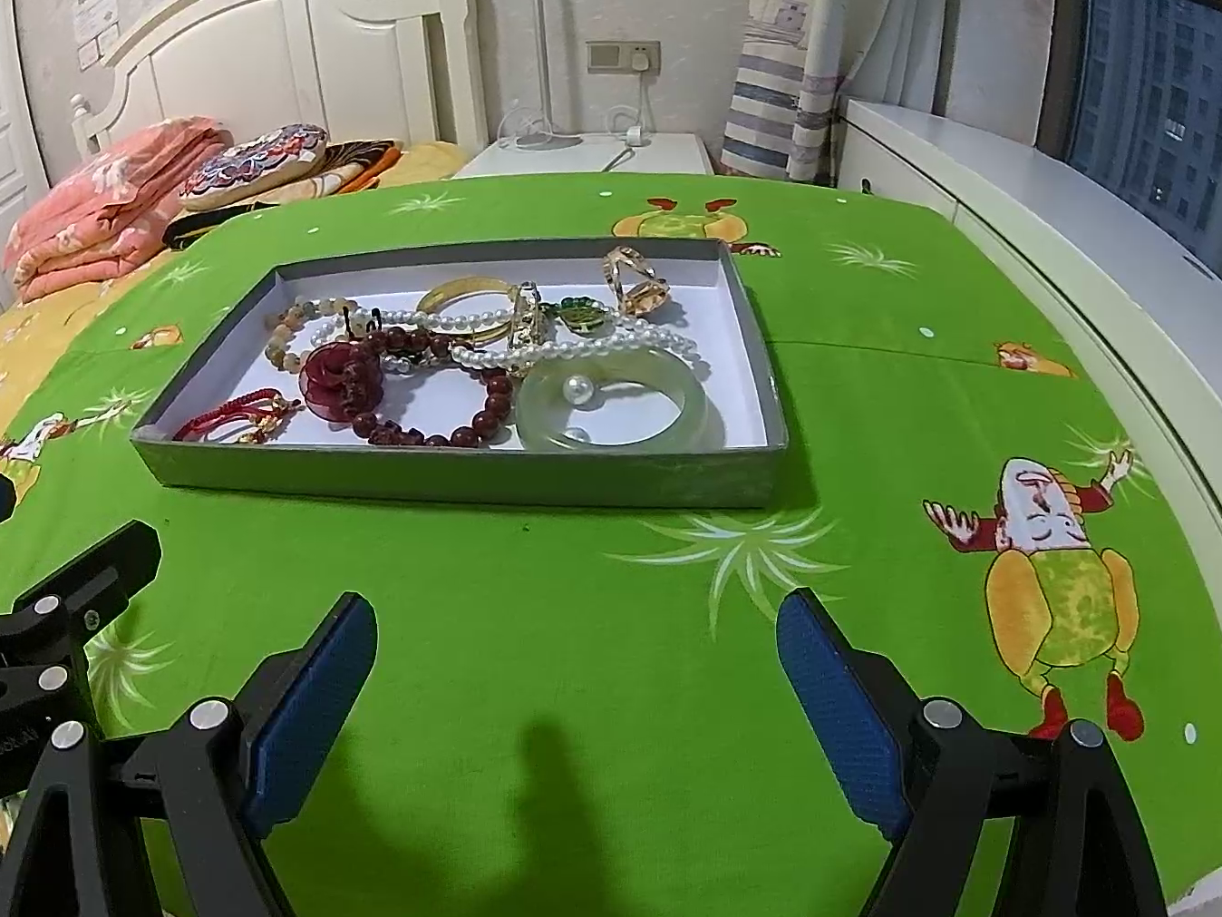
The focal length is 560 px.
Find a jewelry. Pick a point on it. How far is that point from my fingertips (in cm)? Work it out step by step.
Where the fingertips would meet: pixel (583, 607), depth ≈ 12.9 cm
Jewelry: pixel (552, 387), depth ≈ 23.7 cm
Ahead = object depth - fingertip depth = 23.7 - 12.9 = 10.8 cm
Right of the fingertips ≈ -1.2 cm
Down from the fingertips ≈ -6.4 cm
Straight-line distance = √(ahead² + right² + down²) = √(10.8² + (-1.2)² + (-6.4)²) = 12.6 cm
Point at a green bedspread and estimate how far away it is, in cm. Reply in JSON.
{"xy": [577, 775], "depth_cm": 13.9}
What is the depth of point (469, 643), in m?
0.171
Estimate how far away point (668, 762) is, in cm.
14.0
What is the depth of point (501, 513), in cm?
20.8
